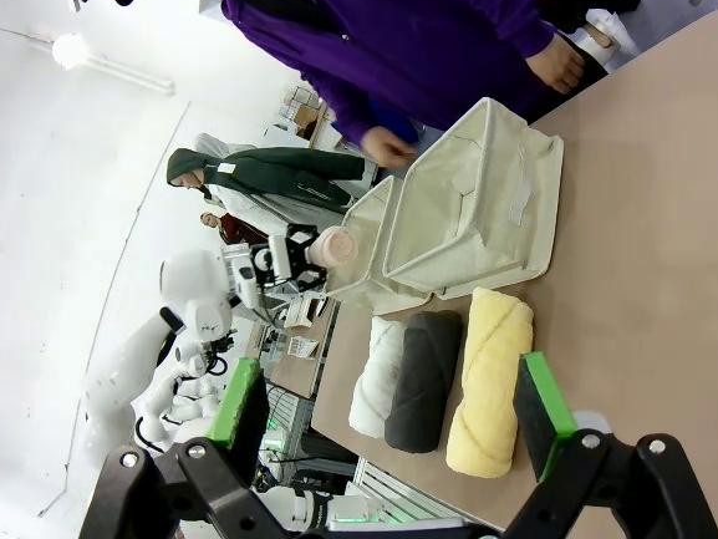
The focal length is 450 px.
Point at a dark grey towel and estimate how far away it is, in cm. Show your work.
Pixel: (432, 339)
Endpoints: (408, 450), (438, 313)
Size in the image = √((438 − 408)² + (450 − 313)²) = 140 px
Actual size ≈ 20.9 cm
Depth = focal length × actual size ÷ size in the image = 450 × 20.9 ÷ 140 = 67.2 cm
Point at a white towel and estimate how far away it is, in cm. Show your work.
Pixel: (371, 402)
Endpoints: (365, 435), (389, 321)
Size in the image = √((389 − 365)² + (435 − 321)²) = 116 px
Actual size ≈ 20.9 cm
Depth = focal length × actual size ÷ size in the image = 450 × 20.9 ÷ 116 = 81.1 cm
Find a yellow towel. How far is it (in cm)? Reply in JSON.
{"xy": [482, 436], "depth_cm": 46.5}
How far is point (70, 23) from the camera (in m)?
3.77
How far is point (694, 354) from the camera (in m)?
0.33
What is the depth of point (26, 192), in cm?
418.1
